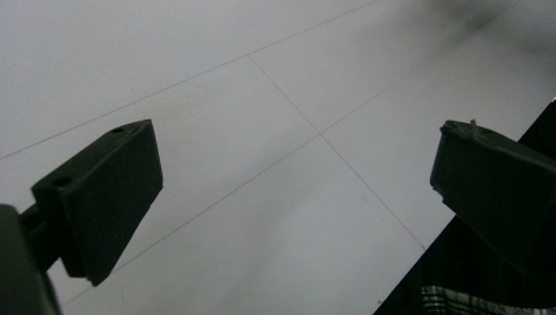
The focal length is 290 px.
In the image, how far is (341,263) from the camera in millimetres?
175

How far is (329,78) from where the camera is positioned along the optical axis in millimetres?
246

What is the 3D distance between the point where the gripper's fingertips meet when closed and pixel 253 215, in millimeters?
84

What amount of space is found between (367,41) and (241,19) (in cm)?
12.4

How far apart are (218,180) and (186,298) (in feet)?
0.23

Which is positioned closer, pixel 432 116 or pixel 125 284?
pixel 125 284

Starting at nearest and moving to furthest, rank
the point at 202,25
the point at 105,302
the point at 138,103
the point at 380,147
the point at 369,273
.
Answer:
the point at 105,302 < the point at 369,273 < the point at 138,103 < the point at 380,147 < the point at 202,25

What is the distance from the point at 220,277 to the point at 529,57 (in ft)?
1.32

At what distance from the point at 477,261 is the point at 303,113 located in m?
0.16

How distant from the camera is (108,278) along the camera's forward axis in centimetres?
14.8

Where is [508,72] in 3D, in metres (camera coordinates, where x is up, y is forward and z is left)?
(0.091, 0.302, -0.246)

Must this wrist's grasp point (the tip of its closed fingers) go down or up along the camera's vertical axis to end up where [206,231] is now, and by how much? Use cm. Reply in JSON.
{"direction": "down", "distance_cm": 4.8}

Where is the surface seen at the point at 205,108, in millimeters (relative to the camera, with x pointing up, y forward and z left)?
(36, 207, 53)

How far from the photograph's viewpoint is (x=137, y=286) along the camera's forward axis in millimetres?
148

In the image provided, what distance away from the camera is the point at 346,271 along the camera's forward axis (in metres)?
0.17

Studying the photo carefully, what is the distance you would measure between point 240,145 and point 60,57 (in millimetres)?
144

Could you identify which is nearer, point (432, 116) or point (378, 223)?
point (378, 223)

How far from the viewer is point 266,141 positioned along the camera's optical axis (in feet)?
0.67

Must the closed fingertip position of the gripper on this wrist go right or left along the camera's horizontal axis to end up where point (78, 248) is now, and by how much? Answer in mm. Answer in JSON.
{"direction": "left", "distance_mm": 47}

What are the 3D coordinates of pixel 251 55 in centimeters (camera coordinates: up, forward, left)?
(8.6, 24.0, 2.3)

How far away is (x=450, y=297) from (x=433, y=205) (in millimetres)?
61

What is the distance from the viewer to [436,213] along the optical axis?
20.6 cm

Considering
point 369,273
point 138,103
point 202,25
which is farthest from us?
point 202,25

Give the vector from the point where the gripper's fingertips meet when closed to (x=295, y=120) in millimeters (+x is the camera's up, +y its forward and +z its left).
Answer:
(24, 111, -9)

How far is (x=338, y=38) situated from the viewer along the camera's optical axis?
27.3 centimetres

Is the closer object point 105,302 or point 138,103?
point 105,302

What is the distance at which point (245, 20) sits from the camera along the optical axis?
0.851 ft
